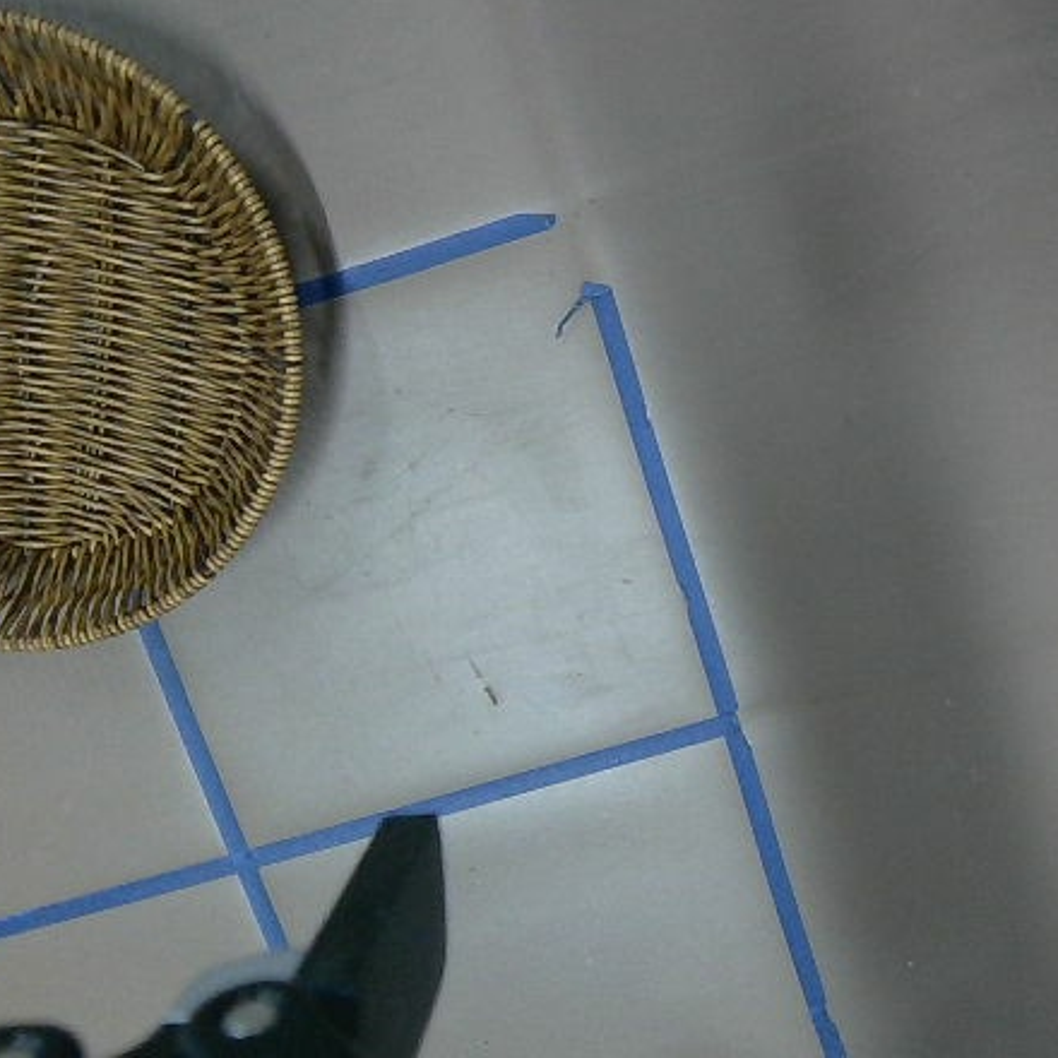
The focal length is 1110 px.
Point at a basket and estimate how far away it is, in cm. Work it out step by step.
Location: (87, 313)
Opposite edges: (99, 44), (99, 638)
Size in the image = 638 − 44 = 594 px
Physical size ≈ 23.2 cm
Depth = focal length × physical size ÷ size in the image = 1110 × 23.2 ÷ 594 = 43.4 cm
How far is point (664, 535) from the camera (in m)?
0.484
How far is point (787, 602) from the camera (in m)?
0.490
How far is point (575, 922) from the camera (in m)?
0.517
